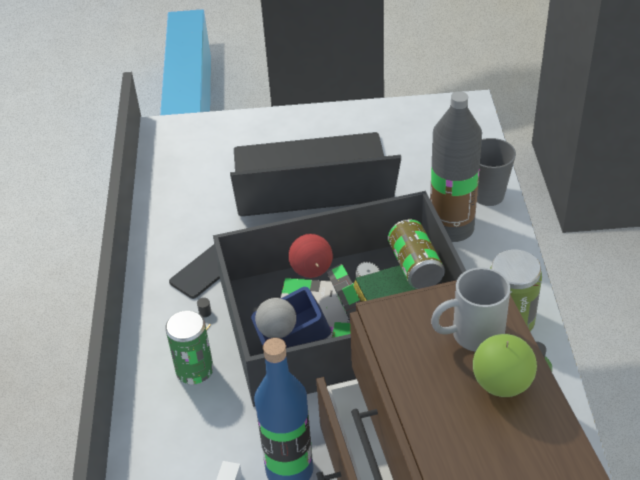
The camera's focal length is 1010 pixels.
The box @ (344, 289) — depth?
A) 3.17 m
B) 1.68 m
C) 0.89 m
D) 5.98 m
Answer:
B)
The laptop @ (312, 178) — depth?
A) 11.26 m
B) 1.88 m
C) 3.42 m
D) 6.20 m
Answer:
B)
The mug @ (476, 317) — depth?
A) 1.35 m
B) 0.71 m
C) 2.56 m
D) 4.85 m
Answer:
A)
The phone @ (197, 274) — depth?
A) 3.63 m
B) 0.99 m
C) 6.95 m
D) 1.90 m
Answer:
D)
Point (435, 161) — depth?
A) 1.83 m
B) 0.94 m
Answer:
A)
Point (493, 72) — depth?
A) 6.91 m
B) 3.69 m
Answer:
B)
State how much farther from the camera point (90, 194) is than point (585, 143).
A) 0.48 m
B) 0.30 m
C) 0.76 m
Answer:
A)
